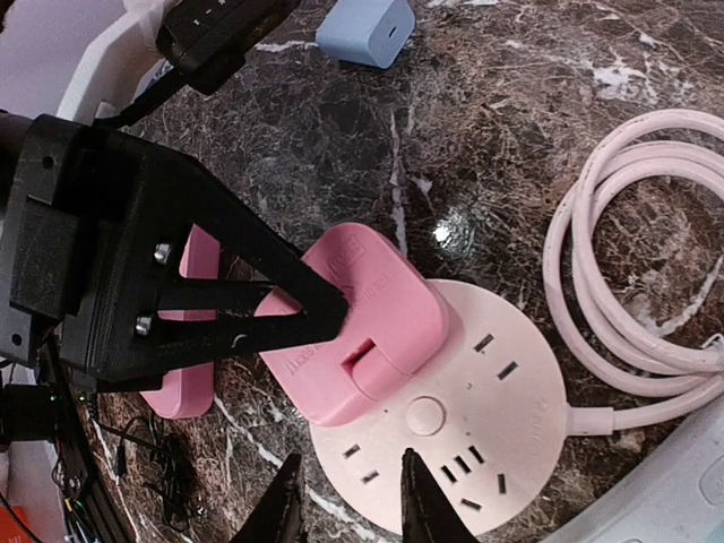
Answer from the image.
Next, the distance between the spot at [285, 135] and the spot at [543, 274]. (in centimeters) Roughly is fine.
17

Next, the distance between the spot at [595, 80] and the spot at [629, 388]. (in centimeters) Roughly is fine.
14

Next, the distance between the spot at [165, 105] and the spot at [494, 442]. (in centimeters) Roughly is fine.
37

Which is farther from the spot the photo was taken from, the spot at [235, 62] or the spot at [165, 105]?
spot at [165, 105]

